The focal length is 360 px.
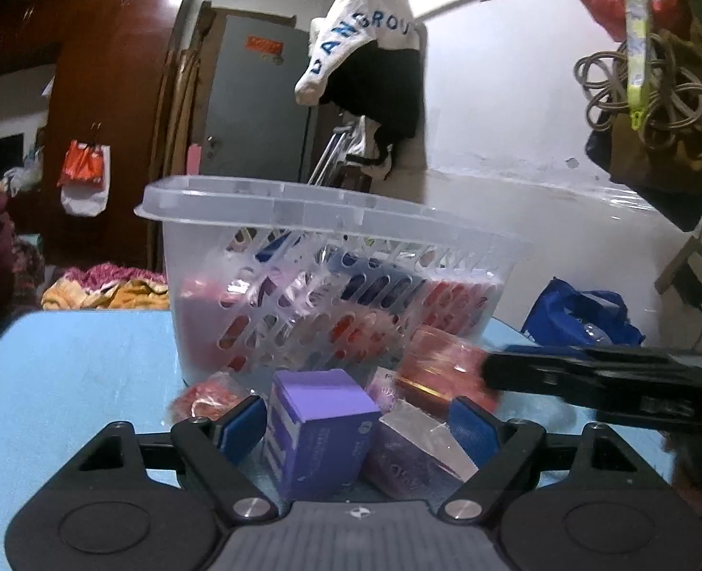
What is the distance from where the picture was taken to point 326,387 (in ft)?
0.503

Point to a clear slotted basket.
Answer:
[309, 205]

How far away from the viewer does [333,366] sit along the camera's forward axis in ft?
0.765

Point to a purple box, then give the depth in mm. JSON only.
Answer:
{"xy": [321, 429], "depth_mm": 135}

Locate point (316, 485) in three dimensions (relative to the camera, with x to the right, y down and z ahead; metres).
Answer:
(-0.016, 0.092, 0.146)

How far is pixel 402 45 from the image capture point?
1.175 meters

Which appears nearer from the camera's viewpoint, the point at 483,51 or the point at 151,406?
the point at 151,406

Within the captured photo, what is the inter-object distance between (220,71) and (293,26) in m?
0.702

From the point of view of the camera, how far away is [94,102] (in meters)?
1.539

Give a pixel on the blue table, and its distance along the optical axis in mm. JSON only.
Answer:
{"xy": [69, 364], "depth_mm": 200}

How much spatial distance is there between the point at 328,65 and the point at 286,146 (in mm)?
1585

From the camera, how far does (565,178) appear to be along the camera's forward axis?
0.729 m

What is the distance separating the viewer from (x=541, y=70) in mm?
747

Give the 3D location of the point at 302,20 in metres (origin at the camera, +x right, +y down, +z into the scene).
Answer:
(-0.387, -2.105, 2.223)

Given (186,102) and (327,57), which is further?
(186,102)

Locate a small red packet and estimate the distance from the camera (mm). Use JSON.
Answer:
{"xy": [208, 397], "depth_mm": 162}

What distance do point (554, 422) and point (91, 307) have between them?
3.461 feet

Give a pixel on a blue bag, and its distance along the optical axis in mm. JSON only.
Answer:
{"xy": [582, 316], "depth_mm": 656}

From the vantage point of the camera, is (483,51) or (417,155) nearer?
(483,51)

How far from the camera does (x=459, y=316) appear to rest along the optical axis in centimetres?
26.1

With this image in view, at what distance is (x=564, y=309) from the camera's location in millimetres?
659

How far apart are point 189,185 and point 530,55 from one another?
0.995 m

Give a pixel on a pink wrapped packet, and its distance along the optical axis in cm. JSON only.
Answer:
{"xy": [412, 453], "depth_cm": 14.1}
